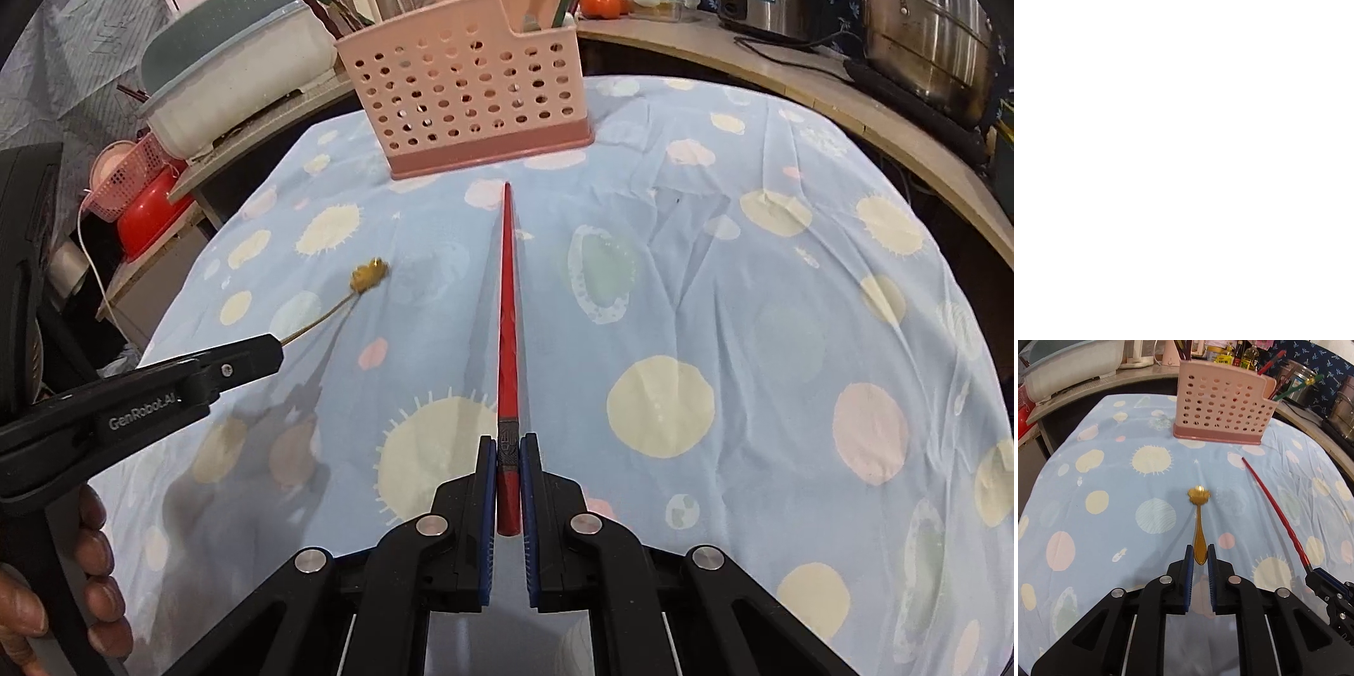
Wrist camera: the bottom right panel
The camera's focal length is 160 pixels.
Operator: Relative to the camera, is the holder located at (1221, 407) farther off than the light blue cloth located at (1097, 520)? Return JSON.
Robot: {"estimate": true}
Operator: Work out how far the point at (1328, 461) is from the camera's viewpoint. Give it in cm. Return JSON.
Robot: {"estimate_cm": 30.6}
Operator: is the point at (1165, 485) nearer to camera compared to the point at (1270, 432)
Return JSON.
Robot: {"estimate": true}
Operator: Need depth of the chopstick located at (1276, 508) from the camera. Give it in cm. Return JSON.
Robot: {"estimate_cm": 20.3}
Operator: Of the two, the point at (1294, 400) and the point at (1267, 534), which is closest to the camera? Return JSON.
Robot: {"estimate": "point at (1267, 534)"}
